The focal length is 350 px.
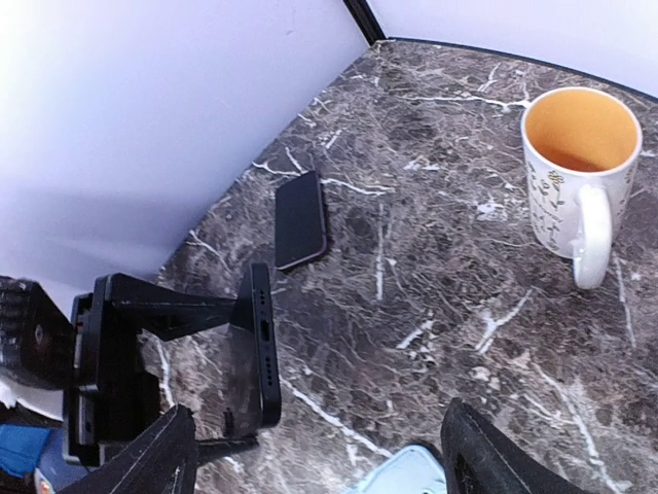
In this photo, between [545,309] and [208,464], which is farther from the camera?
[208,464]

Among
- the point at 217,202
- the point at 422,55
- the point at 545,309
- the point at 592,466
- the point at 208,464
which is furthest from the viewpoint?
the point at 217,202

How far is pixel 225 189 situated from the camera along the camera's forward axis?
0.63 m

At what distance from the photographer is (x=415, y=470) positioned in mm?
238

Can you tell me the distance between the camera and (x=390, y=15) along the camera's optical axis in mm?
561

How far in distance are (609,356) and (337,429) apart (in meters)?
0.24

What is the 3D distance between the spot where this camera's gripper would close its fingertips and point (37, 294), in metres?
0.12

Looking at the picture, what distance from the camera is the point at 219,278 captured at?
0.49 meters

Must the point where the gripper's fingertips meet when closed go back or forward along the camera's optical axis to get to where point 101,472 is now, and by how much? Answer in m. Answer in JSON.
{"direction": "back", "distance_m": 0.038}

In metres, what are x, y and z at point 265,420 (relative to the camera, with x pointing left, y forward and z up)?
(0.019, 0.117, -0.062)

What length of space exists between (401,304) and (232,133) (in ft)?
1.43

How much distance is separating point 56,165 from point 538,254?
0.65 meters

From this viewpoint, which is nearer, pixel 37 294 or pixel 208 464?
pixel 37 294

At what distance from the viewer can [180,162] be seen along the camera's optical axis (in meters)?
0.56

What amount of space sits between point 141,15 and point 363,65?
0.39m

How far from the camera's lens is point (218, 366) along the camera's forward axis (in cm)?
40.4

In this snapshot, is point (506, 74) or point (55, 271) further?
point (55, 271)

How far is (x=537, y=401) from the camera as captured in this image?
8.60 inches

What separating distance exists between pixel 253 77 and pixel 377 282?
1.428ft

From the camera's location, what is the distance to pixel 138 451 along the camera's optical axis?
6.5 centimetres

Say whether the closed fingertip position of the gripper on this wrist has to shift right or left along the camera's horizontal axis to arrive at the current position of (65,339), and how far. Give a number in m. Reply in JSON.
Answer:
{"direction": "left", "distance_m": 0.129}

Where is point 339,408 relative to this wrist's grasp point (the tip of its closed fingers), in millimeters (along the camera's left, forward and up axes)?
(-18, 210, -96)

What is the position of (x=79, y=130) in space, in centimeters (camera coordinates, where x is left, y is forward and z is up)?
(37.7, 44.6, 18.5)

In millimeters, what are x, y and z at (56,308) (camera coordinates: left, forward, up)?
(122, 131, -28)

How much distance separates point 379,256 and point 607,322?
0.759ft

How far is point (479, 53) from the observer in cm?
43.8

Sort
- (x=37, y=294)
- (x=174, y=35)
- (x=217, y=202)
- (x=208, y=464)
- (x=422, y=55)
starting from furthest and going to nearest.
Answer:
(x=217, y=202)
(x=422, y=55)
(x=174, y=35)
(x=208, y=464)
(x=37, y=294)
